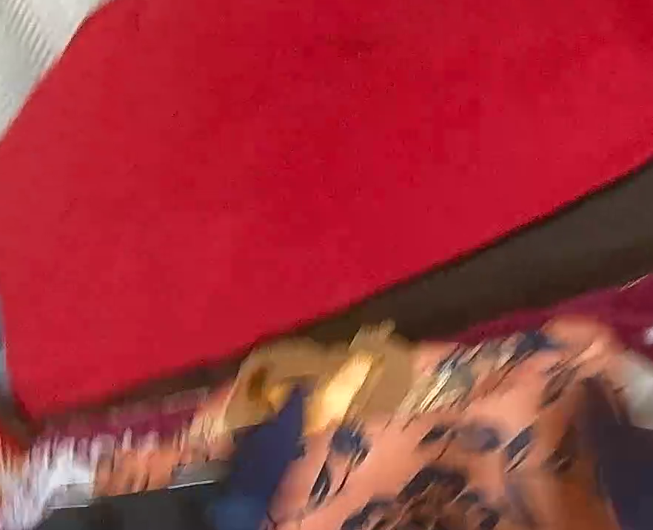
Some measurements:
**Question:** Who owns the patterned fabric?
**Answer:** I can't tell from the photo who owns it.

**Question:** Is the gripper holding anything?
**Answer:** The photo is too blurry to tell whether the gripper is holding anything.

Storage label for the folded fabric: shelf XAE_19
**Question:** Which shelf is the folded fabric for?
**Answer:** Shelf XAE_19

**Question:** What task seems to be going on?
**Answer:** It may involve handling fabric items, but the blurry view doesn't make the task clear.

**Question:** Depth of the spot at pixel (652, 64) from the viewer?
**Answer:** about 23.6 centimeters

